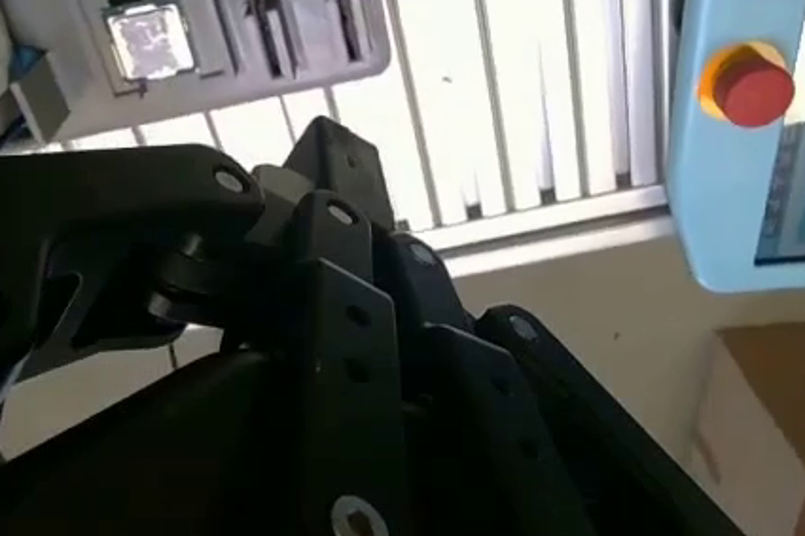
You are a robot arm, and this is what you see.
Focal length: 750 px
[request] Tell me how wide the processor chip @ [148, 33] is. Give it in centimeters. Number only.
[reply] 3.5
